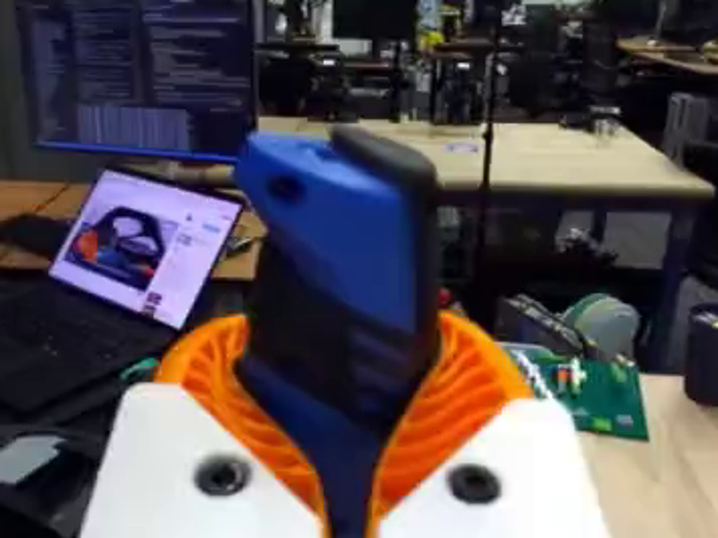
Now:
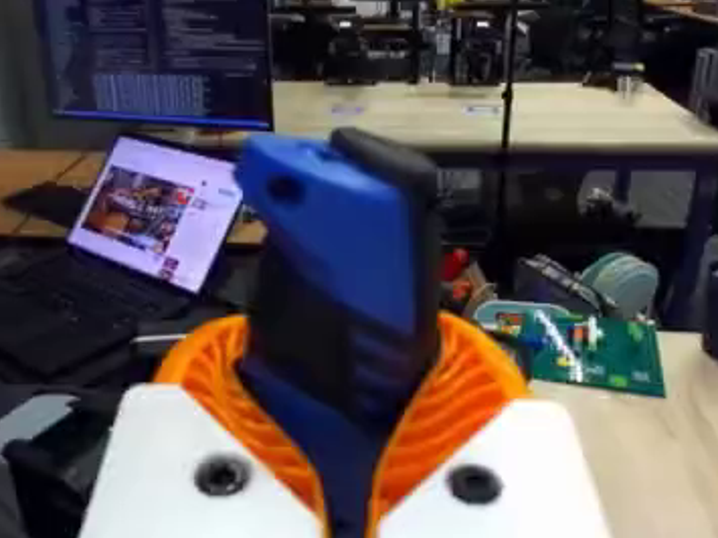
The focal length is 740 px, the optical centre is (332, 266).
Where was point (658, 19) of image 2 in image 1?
[631, 64]
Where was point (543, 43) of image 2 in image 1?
[520, 85]
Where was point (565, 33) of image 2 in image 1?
[542, 75]
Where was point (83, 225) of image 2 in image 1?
[65, 258]
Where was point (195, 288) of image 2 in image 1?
[178, 324]
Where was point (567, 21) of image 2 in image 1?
[544, 64]
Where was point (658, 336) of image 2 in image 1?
[640, 378]
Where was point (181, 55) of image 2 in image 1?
[166, 89]
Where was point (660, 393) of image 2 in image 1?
[643, 436]
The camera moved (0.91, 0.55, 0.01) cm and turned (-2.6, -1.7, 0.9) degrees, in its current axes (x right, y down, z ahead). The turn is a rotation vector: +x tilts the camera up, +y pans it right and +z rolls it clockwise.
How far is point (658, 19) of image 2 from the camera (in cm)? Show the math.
Match in image 1: (631, 64)
Lens distortion: small
With the camera's turn undone = (631, 64) rotated by (2.6, 1.7, -0.9) degrees = (658, 20)
Shift in y = 20 - 19 = 1 px, too small to triangulate
Depth by eye ≈ 468.4 cm
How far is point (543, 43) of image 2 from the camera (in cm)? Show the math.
Match in image 1: (520, 85)
Lens distortion: small
With the camera's turn undone = (520, 85) rotated by (2.6, 1.7, -0.9) degrees = (543, 44)
Shift in y = 44 - 43 = 1 px, too small to triangulate
Depth by eye ≈ 434.7 cm
